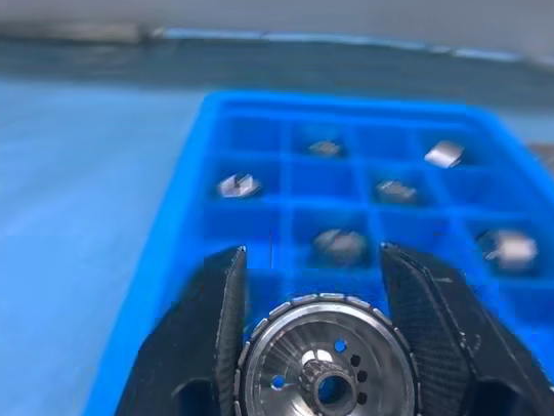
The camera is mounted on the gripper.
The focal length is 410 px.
Who's closer to the camera, the metal roller near (328, 382) or the point at (329, 127)? The metal roller near (328, 382), by the look of it.
Who's closer to the camera, the point at (67, 301) or the point at (218, 284)? The point at (218, 284), by the look of it.
Who's closer to the camera, the point at (250, 184) or the point at (426, 293)? The point at (426, 293), by the look of it.
Who's closer to the camera, the point at (545, 184) or the point at (156, 259)? The point at (156, 259), by the look of it.
